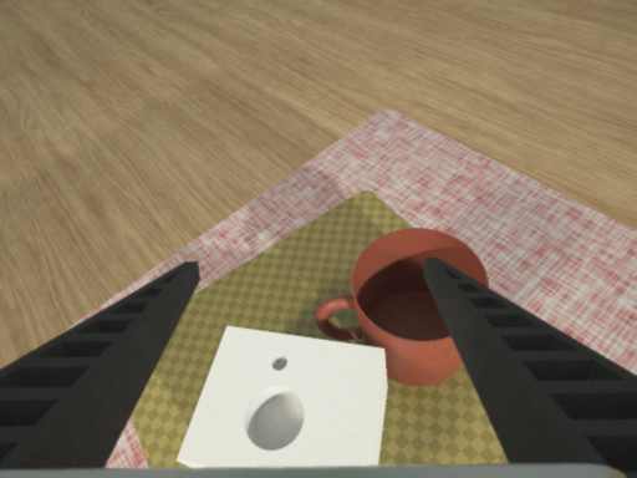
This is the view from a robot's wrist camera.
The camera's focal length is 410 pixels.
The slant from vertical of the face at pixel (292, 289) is 90°.
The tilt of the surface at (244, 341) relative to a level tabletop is 0°.
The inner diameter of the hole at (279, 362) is 1.1 centimetres.
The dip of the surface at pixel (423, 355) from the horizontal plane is 89°.
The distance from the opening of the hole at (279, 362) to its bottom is 1.0 centimetres.
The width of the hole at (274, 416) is 3.9 centimetres.
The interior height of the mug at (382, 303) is 8.8 centimetres.
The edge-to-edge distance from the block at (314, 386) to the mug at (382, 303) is 0.4 centimetres.
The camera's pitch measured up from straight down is 39°.
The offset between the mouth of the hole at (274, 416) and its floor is 2.3 centimetres.
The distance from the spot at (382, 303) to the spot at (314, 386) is 13.4 centimetres.
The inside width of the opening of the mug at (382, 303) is 9.2 centimetres.
